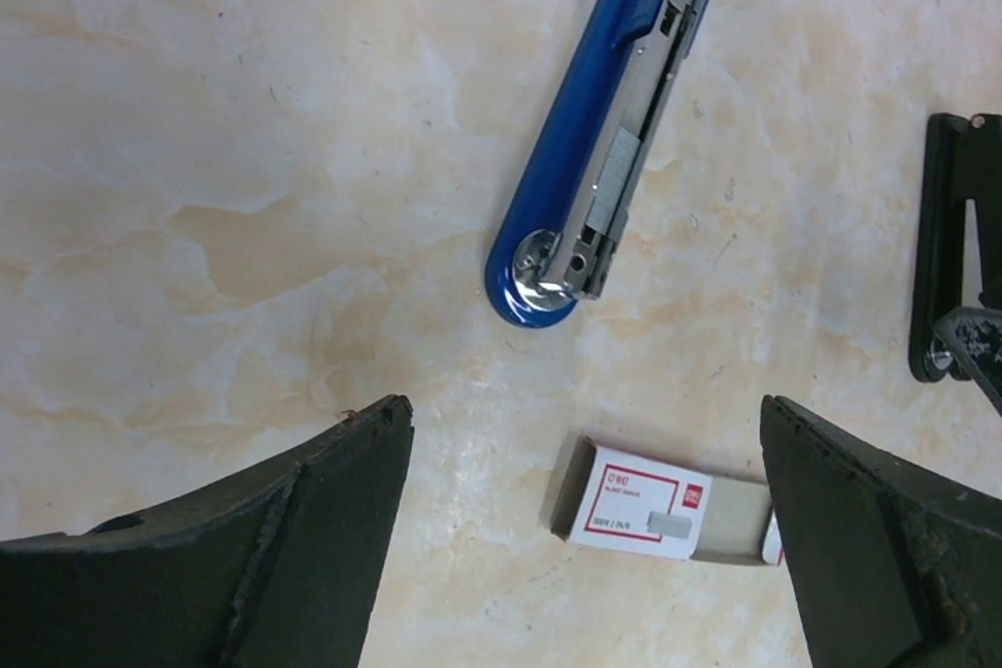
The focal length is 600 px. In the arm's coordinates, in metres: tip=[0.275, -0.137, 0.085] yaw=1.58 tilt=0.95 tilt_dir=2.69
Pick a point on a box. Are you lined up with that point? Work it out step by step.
Box: pixel (642, 507)
Where the gripper would land if lowered straight down: (475, 379)
Gap right in the image ≈ 0.068 m
Gap up in the image ≈ -0.055 m
Image right, in the arm's axes = (cos(yaw), sin(yaw)) = (cos(1.58), sin(1.58)) = (-0.009, 1.000)
Image up, in the arm's axes = (-sin(yaw), cos(yaw)) = (-1.000, -0.009)
Move = gap right * image right + gap up * image up = 0.068 * (-0.009, 1.000) + (-0.055) * (-1.000, -0.009) = (0.054, 0.068) m
New position = tip + move = (0.275, -0.137) + (0.054, 0.068) = (0.329, -0.069) m
Distance to move = sqrt(0.054^2 + 0.068^2) = 0.087 m
Lined up (within 0.02 m)? 0.087 >= 0.02, so no
